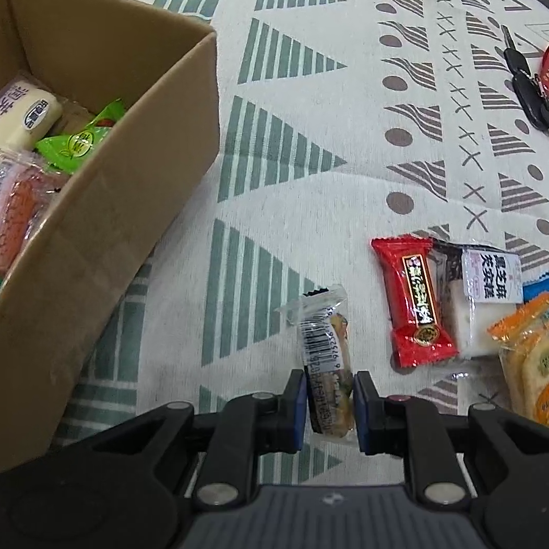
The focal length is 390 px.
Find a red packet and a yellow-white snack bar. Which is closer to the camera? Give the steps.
Red packet: at (420, 340), depth: about 20.2 cm
Yellow-white snack bar: at (18, 119), depth: about 14.1 cm
Depths: 14.1 < 20.2
Closer: yellow-white snack bar
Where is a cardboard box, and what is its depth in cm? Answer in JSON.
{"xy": [96, 48], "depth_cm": 13.1}
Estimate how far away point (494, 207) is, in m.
0.251
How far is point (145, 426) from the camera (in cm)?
8.2
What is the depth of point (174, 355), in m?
0.171
